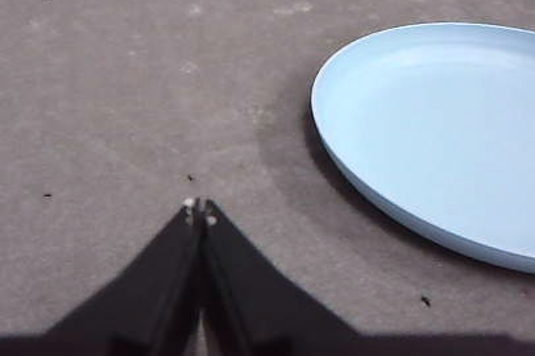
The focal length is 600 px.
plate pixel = (473, 140)
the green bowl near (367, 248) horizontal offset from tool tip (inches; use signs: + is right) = can't see any green bowl
